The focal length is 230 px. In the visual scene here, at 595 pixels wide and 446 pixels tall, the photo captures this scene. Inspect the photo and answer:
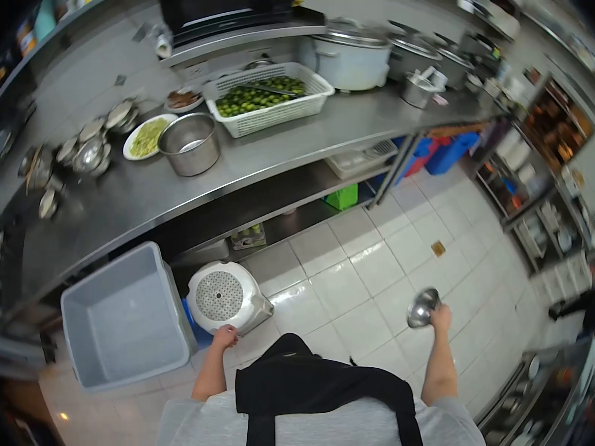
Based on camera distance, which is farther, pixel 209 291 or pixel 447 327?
pixel 209 291

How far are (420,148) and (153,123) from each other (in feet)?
4.425

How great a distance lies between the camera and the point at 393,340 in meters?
1.161

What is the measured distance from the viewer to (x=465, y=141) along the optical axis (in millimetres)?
1331

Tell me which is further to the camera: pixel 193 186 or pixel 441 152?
pixel 441 152

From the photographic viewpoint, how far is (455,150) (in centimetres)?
142.7

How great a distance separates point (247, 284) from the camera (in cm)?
90.0

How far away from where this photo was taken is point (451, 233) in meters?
1.489

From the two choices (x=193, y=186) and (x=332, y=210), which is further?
(x=332, y=210)

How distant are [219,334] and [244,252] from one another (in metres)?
0.730

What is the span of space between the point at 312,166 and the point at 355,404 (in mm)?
1041

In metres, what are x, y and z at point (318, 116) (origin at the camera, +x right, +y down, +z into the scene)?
(0.080, -0.423, 0.835)

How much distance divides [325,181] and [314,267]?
0.562 m

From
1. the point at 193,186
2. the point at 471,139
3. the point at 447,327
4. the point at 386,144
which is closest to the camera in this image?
the point at 447,327

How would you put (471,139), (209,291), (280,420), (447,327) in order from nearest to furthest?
(280,420) → (447,327) → (209,291) → (471,139)

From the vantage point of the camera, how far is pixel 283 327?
1181 millimetres

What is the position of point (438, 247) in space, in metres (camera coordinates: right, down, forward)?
(1.033, 0.175, 1.449)

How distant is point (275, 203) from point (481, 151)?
181.6 cm

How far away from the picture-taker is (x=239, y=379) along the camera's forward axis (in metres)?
0.229

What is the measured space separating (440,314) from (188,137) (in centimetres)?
93.4

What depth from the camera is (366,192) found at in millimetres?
1419

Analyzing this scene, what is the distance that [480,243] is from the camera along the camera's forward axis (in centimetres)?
140.4

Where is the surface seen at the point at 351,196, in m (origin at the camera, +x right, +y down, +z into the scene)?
(0.328, -0.166, 1.366)
